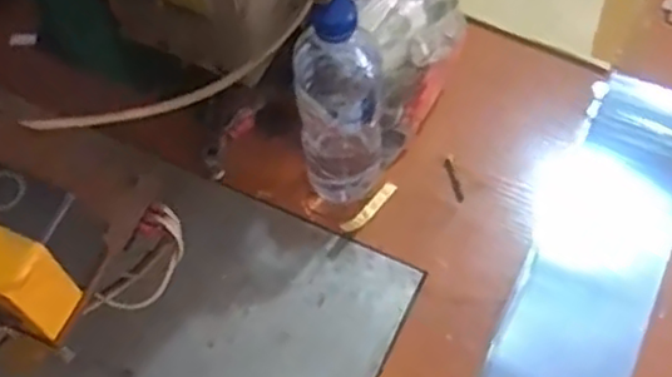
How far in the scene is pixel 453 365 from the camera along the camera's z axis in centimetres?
67.5

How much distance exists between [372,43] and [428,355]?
0.844 feet

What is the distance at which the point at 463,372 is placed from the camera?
0.67 m

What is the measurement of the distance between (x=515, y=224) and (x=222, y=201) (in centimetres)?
26.1

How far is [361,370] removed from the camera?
67.7 centimetres

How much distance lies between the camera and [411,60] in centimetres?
70.4

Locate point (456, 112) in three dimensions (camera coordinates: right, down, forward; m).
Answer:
(0.114, -0.072, 0.779)

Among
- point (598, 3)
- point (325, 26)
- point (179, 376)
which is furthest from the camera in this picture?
point (598, 3)

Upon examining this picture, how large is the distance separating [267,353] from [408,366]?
0.12 meters

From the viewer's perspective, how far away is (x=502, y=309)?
0.69 metres

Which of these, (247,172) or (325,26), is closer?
(325,26)

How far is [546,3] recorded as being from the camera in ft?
2.77

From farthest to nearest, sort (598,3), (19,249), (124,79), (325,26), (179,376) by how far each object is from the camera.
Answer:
(598,3)
(124,79)
(179,376)
(325,26)
(19,249)

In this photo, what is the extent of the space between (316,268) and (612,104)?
32.4 centimetres

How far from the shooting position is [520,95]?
792 mm

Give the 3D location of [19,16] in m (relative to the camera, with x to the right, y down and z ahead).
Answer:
(-0.329, -0.178, 0.857)

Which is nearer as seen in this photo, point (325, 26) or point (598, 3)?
point (325, 26)

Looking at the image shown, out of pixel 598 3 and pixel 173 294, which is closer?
pixel 173 294

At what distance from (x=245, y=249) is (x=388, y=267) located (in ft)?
0.41

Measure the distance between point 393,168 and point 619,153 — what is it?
0.21m

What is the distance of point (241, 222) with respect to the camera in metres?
0.73

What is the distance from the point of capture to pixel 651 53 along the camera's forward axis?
2.698ft

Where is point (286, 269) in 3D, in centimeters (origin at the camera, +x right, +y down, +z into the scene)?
(-4.3, 7.1, 71.9)
